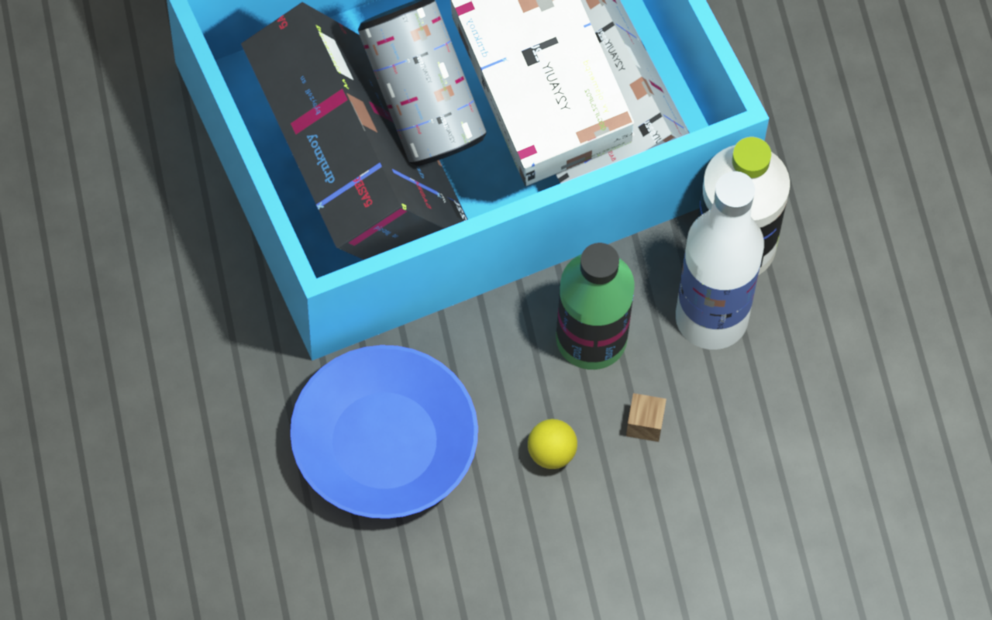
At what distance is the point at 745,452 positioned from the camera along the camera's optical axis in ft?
8.954

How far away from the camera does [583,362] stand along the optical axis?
9.008 ft

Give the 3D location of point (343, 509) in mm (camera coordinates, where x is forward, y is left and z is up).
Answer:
(2676, 120, -157)

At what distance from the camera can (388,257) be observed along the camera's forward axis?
266.3cm

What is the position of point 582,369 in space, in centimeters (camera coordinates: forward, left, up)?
(275.7, -7.0, -4.8)

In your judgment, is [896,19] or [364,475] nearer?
[364,475]

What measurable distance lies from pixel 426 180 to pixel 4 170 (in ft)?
1.195

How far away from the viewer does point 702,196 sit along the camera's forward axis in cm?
272.2

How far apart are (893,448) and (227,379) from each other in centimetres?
54.1

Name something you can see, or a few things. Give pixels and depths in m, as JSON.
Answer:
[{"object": "bottle", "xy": [721, 267], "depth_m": 2.634}, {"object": "can", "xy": [421, 81], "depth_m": 2.676}]

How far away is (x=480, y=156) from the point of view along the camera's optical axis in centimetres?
283.3

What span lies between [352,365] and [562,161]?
0.774ft

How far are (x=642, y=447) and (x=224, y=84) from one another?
0.445 metres

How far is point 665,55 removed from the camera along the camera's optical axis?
9.437 feet

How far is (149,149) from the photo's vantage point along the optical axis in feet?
9.295

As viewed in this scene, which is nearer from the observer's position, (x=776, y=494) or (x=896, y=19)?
(x=776, y=494)

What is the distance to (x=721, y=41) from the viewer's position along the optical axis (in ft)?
9.020
